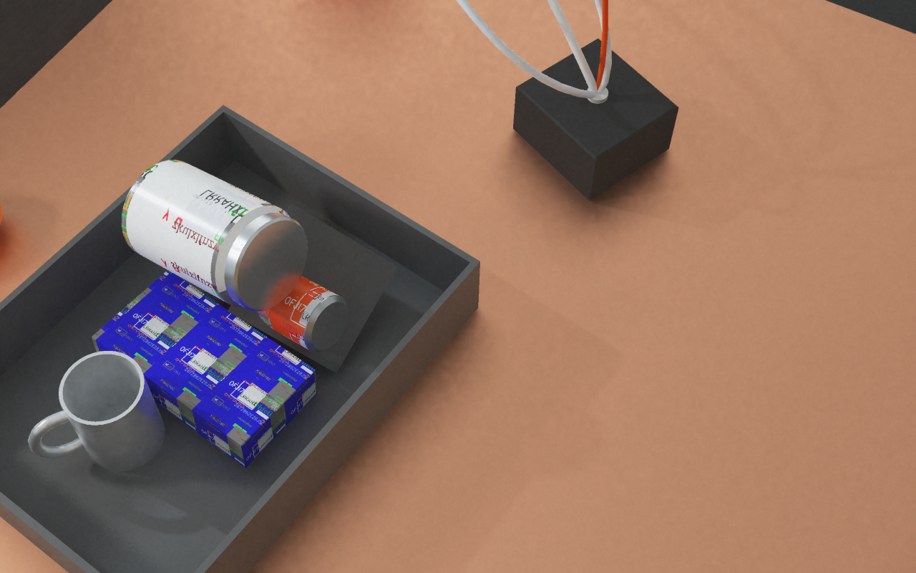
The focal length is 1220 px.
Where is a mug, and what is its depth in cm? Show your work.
Position in the image: (102, 400)
Edge pixels: (92, 459), (112, 351)
Size in pixels = sqrt((112 - 92)**2 + (459 - 351)**2) = 110 px
Physical size ~ 9.3 cm
Depth = focal length * physical size / size in pixels = 1220 * 9.3 / 110 = 103.1 cm
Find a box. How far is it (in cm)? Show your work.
Position in the image: (210, 367)
Edge pixels: (126, 306), (287, 424)
Size in pixels = sqrt((287 - 126)**2 + (424 - 306)**2) = 200 px
Physical size ~ 17.8 cm
Depth = focal length * physical size / size in pixels = 1220 * 17.8 / 200 = 108.6 cm
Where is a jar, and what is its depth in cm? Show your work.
Position in the image: (215, 235)
Edge pixels: (127, 194), (299, 277)
Size in pixels = sqrt((299 - 127)**2 + (277 - 194)**2) = 191 px
Physical size ~ 16.1 cm
Depth = focal length * physical size / size in pixels = 1220 * 16.1 / 191 = 102.8 cm
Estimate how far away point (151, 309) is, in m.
1.06
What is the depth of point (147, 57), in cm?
128.4
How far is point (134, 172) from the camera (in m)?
1.20
